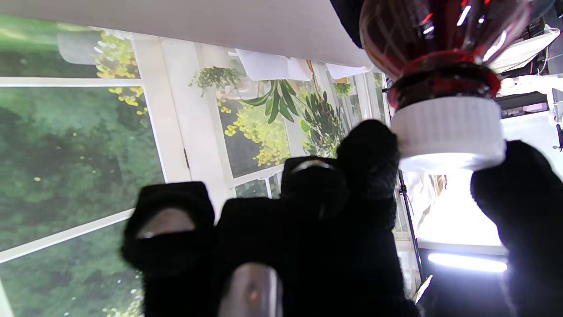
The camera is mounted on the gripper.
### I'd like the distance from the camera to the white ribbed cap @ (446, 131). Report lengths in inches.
The white ribbed cap @ (446, 131) sits about 3.8 inches away.

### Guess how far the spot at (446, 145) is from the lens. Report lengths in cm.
Close to 9.6 centimeters.

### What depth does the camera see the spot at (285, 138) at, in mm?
664 millimeters or so.

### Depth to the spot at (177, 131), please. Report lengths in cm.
44.5 centimeters or so.

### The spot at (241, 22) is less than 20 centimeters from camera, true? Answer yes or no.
No.

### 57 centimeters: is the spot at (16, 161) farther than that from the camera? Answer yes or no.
No.

